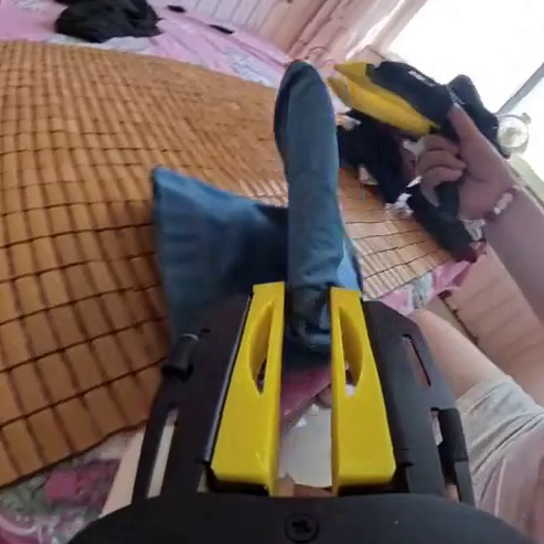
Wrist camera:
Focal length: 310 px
**What's the distance from my viewpoint to pixel (388, 377)?**
7.8 cm

**In this picture, how far from the camera is pixel (148, 263)?**
31.9 cm

**How far is pixel (129, 68) from me, looking through this camera?**
61.7 cm

**Now find how far pixel (392, 196) is from pixel (295, 7).**
196.1 cm

**What's the distance from my viewpoint to pixel (498, 327)?**
166.7 cm

**What's the distance from my viewpoint to pixel (163, 141)?**
49.2 cm

**Who's farther from the camera here, pixel (392, 196) or pixel (295, 7)?**
pixel (295, 7)

